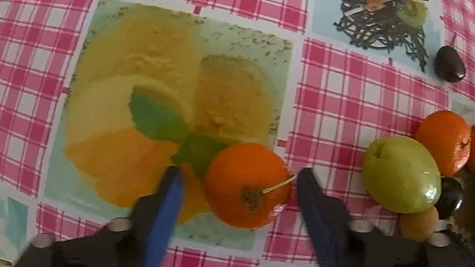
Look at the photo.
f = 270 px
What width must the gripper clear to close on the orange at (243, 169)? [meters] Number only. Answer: 0.035
